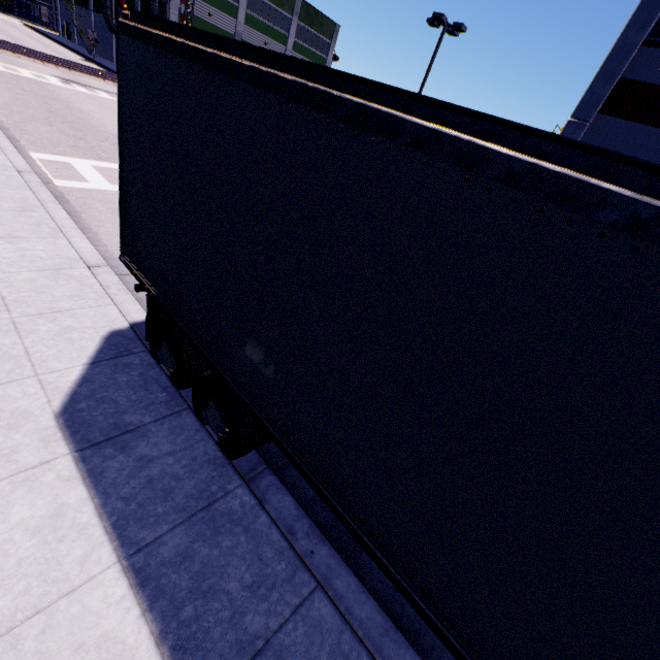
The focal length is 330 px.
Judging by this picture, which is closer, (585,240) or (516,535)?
(585,240)

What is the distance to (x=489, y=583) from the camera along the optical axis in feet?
6.36

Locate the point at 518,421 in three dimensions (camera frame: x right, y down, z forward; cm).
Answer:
(94, 45, 164)

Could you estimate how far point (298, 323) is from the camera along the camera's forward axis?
2562 millimetres

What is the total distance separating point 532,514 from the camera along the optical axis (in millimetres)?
1690

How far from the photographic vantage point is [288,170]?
7.55ft

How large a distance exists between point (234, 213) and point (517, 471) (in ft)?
8.88

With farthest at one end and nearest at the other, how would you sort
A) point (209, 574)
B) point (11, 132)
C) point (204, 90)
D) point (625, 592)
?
1. point (11, 132)
2. point (209, 574)
3. point (204, 90)
4. point (625, 592)

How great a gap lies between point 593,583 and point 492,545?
450 millimetres

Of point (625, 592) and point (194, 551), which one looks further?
point (194, 551)

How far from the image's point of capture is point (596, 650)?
162 cm

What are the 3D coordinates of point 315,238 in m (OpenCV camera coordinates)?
(-0.10, -0.63, 2.27)

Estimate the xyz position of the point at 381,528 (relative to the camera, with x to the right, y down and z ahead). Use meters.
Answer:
(0.38, 1.47, 2.44)

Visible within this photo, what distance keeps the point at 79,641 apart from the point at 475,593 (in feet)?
9.13

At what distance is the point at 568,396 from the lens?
1478 mm

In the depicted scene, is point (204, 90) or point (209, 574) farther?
point (209, 574)

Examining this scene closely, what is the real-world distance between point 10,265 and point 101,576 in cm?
528

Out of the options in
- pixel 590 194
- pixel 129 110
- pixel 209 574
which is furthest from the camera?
pixel 129 110

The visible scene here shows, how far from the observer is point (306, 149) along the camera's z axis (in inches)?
84.8

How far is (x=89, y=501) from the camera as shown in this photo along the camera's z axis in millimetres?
3082

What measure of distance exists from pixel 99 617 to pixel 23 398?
248 cm

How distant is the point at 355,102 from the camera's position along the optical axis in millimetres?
1846

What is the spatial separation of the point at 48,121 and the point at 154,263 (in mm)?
15769
